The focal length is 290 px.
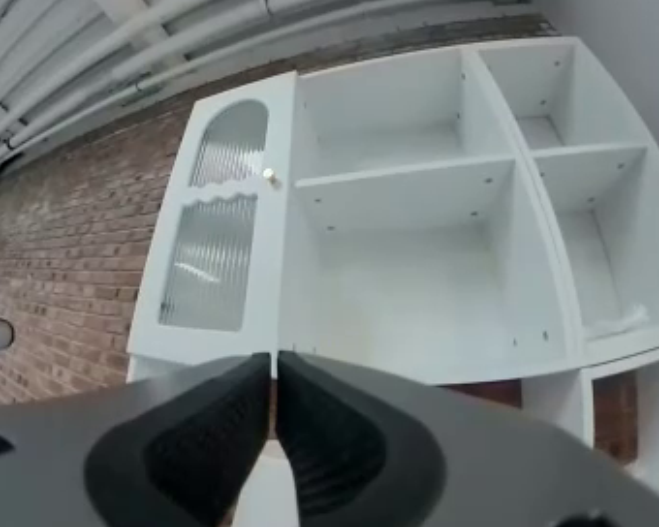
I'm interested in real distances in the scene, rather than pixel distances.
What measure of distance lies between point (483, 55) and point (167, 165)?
1.188 metres

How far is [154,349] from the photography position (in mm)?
451

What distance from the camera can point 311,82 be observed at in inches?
24.31

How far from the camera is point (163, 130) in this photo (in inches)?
46.53

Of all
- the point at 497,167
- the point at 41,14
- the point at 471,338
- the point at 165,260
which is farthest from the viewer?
the point at 41,14

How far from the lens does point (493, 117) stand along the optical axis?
48.3 centimetres

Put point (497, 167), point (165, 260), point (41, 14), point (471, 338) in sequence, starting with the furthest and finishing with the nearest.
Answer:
point (41, 14) → point (471, 338) → point (165, 260) → point (497, 167)

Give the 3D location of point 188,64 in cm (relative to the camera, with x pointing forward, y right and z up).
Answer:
(108.2, -65.2, 94.0)

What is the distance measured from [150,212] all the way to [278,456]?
0.994 metres

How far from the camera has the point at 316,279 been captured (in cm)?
63.6

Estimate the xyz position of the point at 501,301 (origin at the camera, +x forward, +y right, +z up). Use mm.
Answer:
(595, 357, -86)

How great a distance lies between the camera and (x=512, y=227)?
0.498 meters

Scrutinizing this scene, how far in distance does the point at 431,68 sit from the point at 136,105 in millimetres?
1700

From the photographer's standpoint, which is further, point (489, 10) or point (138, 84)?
point (138, 84)

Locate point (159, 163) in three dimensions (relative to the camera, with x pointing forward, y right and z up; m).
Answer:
(1.097, -0.744, 0.426)

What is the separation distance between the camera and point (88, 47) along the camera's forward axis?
3.773 ft

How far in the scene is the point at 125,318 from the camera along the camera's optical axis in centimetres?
87.8

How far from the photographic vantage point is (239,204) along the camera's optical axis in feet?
1.682

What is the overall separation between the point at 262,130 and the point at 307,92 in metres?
0.186

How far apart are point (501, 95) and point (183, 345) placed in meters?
0.727

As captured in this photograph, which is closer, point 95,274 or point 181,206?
point 181,206

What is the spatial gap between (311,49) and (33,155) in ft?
8.436

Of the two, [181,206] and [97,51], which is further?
[97,51]
